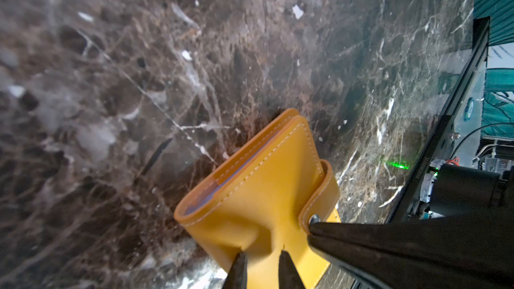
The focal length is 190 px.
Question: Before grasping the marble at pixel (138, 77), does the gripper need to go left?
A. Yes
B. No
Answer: A

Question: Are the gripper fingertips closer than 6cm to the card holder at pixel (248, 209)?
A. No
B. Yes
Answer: B

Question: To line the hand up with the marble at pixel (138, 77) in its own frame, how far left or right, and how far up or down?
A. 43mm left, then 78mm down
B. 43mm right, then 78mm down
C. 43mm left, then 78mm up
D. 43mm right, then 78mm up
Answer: C

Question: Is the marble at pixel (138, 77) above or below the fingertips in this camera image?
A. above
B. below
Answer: A

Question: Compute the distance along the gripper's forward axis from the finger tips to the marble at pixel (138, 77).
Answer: 14mm

